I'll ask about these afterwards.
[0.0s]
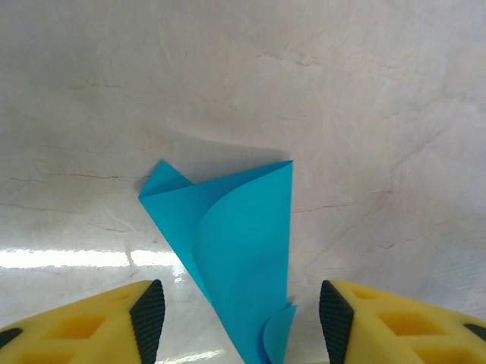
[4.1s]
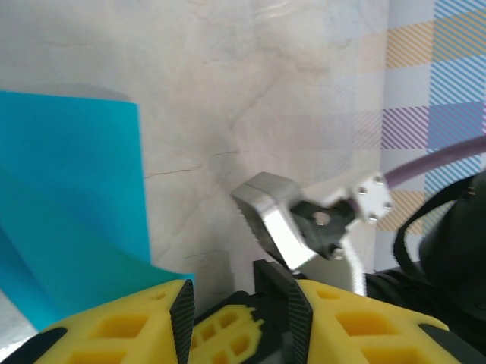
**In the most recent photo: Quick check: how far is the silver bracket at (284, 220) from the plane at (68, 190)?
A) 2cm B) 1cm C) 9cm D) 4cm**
C

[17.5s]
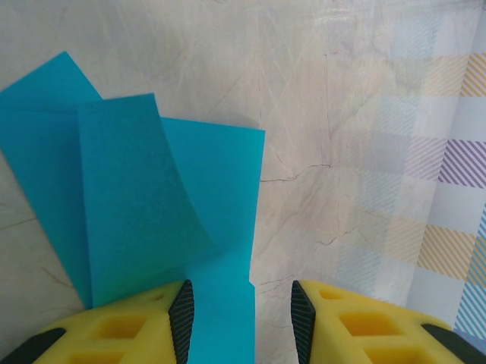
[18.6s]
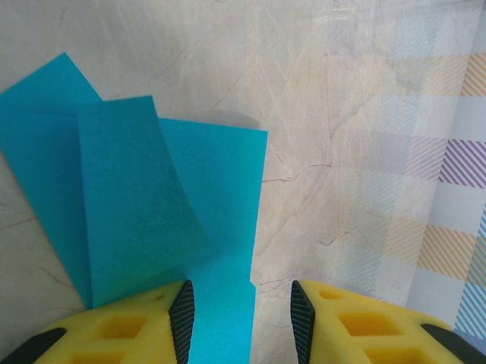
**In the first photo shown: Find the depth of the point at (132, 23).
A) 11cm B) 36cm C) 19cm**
A

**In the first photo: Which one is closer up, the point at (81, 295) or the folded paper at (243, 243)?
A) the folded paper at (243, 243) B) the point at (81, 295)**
B

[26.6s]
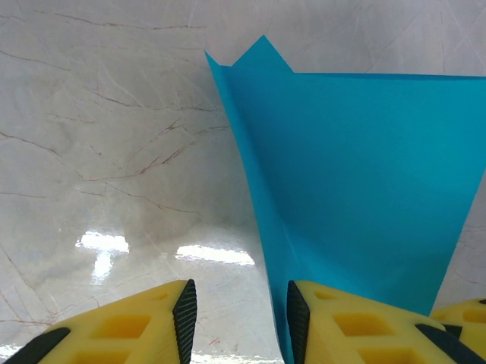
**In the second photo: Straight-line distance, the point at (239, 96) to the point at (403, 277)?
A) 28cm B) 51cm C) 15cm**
C

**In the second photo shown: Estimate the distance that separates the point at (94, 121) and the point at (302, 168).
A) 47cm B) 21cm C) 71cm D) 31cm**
B

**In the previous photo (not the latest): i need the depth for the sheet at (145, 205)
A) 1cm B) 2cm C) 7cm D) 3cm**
C

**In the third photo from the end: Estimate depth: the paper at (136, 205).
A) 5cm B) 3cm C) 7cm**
C

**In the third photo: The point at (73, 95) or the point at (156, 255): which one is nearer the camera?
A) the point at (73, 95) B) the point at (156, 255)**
A

